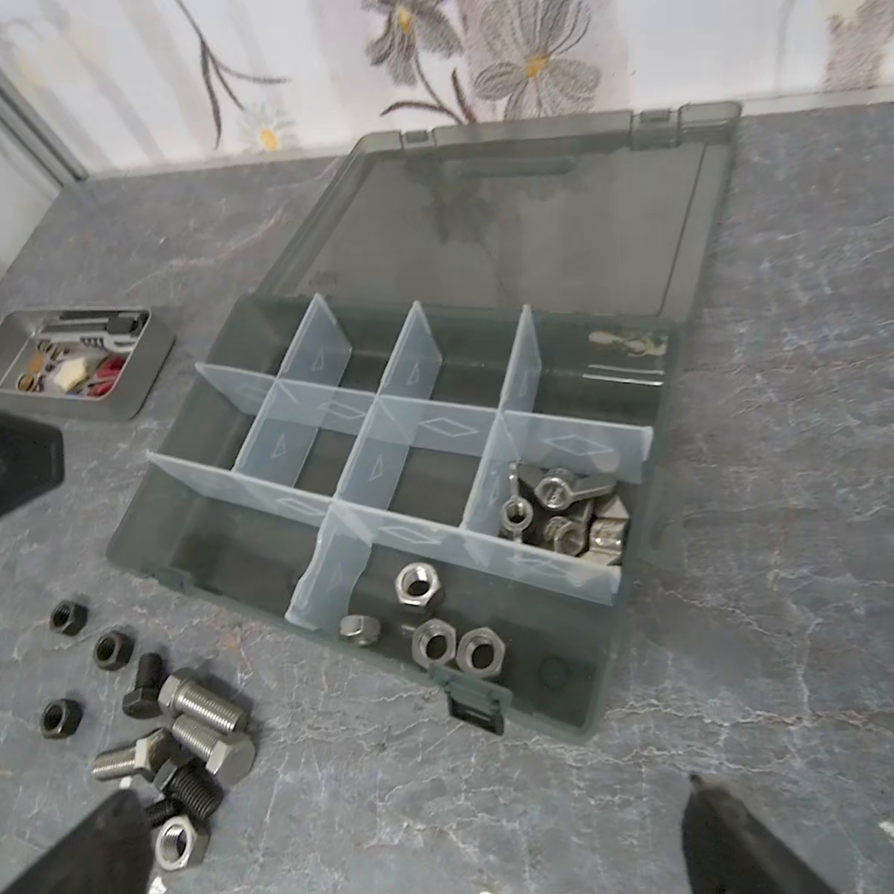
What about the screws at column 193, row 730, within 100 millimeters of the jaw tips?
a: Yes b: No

b: No

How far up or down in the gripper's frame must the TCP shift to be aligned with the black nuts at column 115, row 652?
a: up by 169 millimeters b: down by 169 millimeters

b: down by 169 millimeters

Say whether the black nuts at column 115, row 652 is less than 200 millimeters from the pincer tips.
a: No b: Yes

a: No

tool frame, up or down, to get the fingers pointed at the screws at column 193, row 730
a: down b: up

a: down

